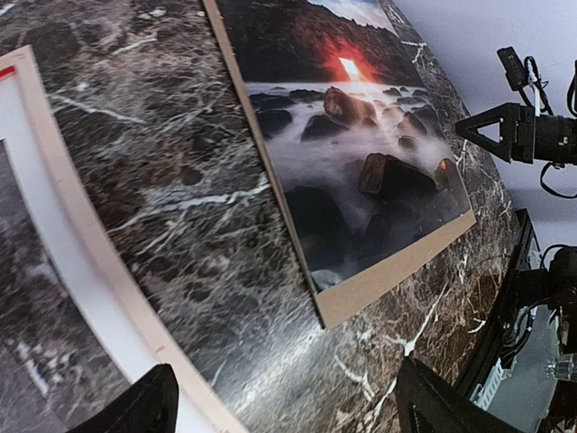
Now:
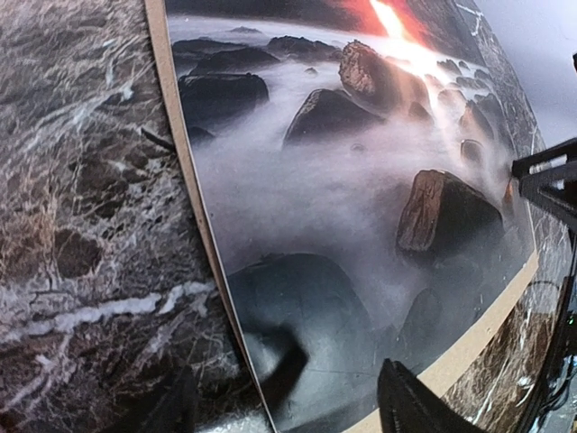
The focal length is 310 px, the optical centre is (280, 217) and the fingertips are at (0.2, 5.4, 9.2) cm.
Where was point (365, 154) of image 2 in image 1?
[339, 145]
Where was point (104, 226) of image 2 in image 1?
[204, 165]
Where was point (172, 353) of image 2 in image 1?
[232, 222]
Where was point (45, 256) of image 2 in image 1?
[176, 176]
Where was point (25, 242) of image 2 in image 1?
[166, 169]
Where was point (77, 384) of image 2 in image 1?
[186, 235]
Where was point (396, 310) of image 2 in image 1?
[361, 221]
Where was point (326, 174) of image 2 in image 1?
[320, 154]
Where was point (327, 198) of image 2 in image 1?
[321, 164]
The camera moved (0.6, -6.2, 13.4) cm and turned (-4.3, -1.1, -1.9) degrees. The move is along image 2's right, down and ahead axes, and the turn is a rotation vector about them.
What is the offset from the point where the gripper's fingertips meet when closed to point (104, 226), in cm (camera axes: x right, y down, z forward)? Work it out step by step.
Match in image 1: (204, 165)
Lens distortion: too large to triangulate
Depth by eye ~ 9.1 cm
Right of the camera ~ -5.8 cm
Down from the camera ~ 0.3 cm
From the fingertips = (right, down, depth) - fingertips = (-5.8, 0.3, 9.1) - (0.2, 5.4, 9.2) = (-6.0, -5.1, -0.1) cm
If I closed now, would that point be between the fingertips? no
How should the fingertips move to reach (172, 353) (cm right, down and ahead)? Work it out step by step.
Match in image 1: (232, 222)
Lens distortion: too large to triangulate
Depth by eye ~ 9.5 cm
Right of the camera ~ -3.7 cm
Down from the camera ~ 4.7 cm
From the fingertips = (right, down, depth) - fingertips = (-3.7, 4.7, 9.5) - (0.2, 5.4, 9.2) = (-3.9, -0.7, 0.3) cm
If I closed now, would that point be between the fingertips? maybe
